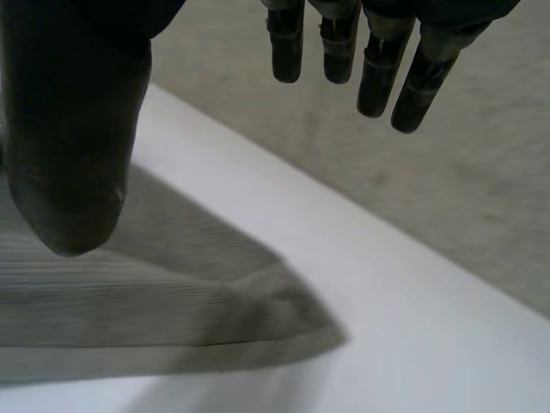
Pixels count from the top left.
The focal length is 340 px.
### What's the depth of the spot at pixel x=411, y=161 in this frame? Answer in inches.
About 25.3 in.

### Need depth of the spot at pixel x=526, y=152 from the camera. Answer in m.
0.555 m or so.

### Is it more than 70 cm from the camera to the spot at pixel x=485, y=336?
Nope

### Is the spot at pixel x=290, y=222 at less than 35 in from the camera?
Yep

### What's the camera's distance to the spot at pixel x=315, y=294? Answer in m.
The spot at pixel x=315, y=294 sits about 0.386 m away.

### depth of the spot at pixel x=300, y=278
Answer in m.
Looks like 0.401 m.

